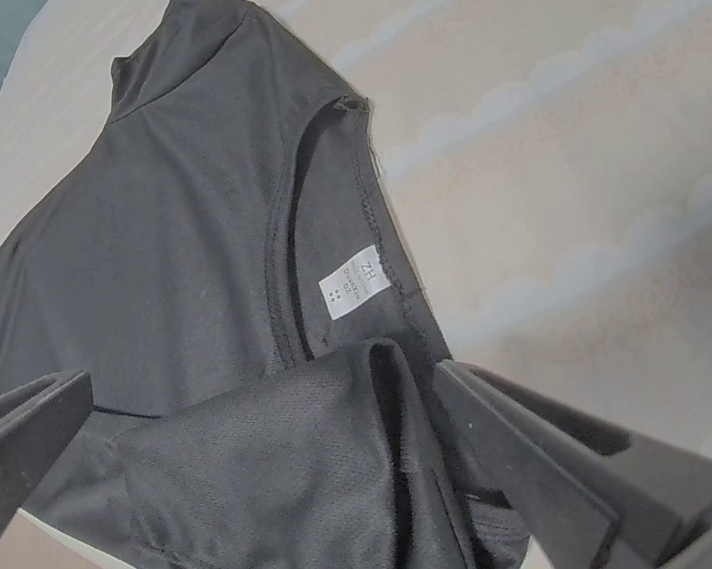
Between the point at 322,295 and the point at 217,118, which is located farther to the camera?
the point at 217,118

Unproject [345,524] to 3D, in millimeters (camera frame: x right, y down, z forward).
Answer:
(0, 85, 129)

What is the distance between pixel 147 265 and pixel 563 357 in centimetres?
22.9

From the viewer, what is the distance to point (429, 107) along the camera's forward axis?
166 millimetres

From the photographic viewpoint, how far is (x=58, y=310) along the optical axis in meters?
0.263

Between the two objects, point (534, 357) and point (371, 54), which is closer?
point (534, 357)

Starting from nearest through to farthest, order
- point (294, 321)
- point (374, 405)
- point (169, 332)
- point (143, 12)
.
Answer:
point (374, 405), point (294, 321), point (169, 332), point (143, 12)

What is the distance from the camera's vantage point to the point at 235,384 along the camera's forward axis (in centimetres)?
17.7

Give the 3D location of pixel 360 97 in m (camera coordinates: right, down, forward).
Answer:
(0.005, -0.091, 0.174)

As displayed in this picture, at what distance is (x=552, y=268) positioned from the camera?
0.137m

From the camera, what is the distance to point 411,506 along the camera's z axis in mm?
127

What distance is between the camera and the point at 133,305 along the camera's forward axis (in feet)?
0.732

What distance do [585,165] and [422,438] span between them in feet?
0.373

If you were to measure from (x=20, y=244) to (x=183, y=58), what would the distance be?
0.310m

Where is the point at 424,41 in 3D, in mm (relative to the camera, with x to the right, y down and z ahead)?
(41, -120, 170)

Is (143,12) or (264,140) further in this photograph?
(143,12)

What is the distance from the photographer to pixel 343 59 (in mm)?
190

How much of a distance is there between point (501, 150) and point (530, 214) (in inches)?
1.14

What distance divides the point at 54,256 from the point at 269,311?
26.4 cm

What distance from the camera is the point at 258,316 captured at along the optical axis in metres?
0.178

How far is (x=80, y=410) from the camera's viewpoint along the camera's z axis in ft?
0.264

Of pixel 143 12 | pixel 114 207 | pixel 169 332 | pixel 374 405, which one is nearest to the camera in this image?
pixel 374 405

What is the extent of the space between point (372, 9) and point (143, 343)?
24.8cm
